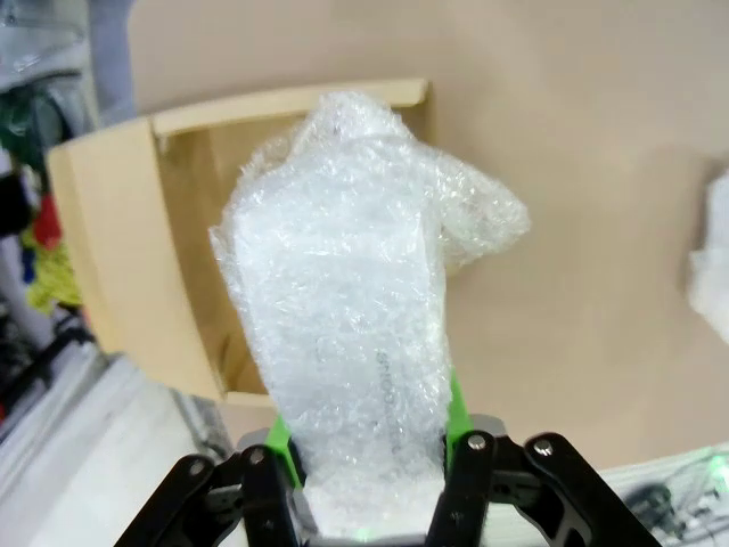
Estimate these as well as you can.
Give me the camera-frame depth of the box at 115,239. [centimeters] About 30.5 centimeters from the camera.
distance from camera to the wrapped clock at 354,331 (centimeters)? About 9.8 centimeters from the camera.
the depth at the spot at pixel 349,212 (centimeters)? The camera is 8.9 centimeters from the spot at pixel 349,212.
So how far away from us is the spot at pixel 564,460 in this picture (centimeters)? Looks like 9.1 centimeters.
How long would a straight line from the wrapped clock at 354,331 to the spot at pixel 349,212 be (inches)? Around 1.1 inches.
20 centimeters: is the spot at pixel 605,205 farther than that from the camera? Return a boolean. True
